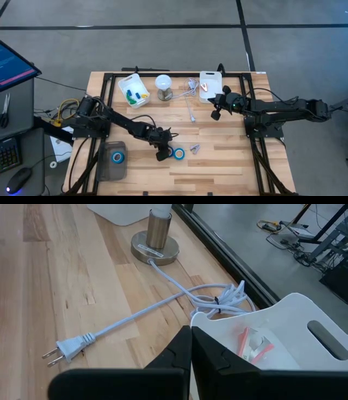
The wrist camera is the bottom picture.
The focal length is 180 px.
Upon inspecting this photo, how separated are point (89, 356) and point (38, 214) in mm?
338

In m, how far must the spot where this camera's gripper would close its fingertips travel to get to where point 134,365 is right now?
0.13

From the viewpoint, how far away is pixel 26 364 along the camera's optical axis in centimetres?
19.0

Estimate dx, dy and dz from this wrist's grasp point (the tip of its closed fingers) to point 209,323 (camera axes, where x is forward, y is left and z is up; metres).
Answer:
(0.098, -0.030, -0.005)

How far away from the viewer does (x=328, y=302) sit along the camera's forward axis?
197.2 centimetres

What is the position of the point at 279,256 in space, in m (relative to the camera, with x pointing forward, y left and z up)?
(2.403, -1.435, 0.628)

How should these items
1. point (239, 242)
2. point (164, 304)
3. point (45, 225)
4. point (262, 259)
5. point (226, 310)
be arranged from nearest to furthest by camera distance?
point (226, 310), point (164, 304), point (45, 225), point (262, 259), point (239, 242)

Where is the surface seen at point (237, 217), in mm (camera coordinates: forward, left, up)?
(2956, -1060, 1439)

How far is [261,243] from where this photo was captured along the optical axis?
2.55 m

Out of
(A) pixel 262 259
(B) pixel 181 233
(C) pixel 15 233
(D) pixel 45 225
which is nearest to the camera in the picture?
(C) pixel 15 233

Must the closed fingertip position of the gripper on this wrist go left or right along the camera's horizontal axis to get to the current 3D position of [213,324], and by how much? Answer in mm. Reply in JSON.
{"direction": "right", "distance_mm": 37}

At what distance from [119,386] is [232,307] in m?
0.25

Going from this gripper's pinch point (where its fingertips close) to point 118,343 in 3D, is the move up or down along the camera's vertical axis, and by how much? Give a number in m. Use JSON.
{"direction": "down", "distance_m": 0.033}

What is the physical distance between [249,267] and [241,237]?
2.224ft

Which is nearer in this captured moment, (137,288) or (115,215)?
(137,288)

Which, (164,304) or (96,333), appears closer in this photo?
(96,333)

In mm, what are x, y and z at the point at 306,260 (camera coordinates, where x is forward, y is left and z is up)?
(2482, -1878, 604)

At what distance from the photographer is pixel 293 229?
2780 millimetres

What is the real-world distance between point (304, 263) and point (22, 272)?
3047 mm

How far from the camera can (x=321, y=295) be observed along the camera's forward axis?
2.04 m

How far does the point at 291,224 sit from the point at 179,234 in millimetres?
3313

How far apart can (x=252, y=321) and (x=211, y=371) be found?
22.0 cm

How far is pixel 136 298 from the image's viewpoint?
281 millimetres

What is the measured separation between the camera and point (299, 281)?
2.12 m

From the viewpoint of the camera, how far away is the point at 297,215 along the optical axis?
287.1 centimetres

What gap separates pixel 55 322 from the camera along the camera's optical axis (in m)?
0.23

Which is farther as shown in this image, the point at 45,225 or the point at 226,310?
the point at 45,225
